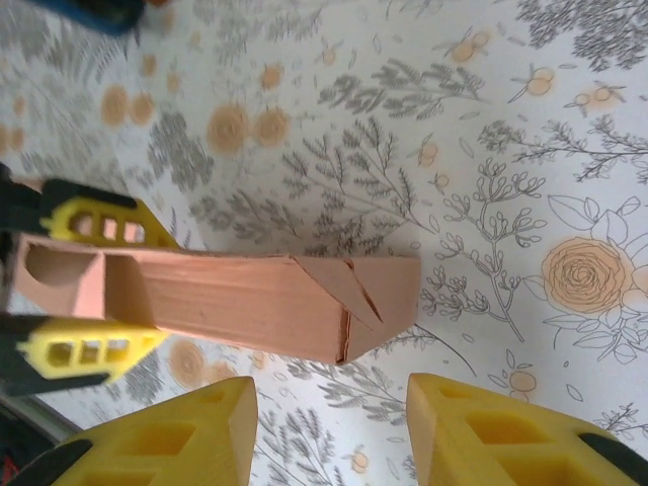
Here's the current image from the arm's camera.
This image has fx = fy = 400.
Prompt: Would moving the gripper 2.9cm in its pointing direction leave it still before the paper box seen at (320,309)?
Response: yes

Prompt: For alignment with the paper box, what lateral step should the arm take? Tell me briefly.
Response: From here, 0.3cm to the left.

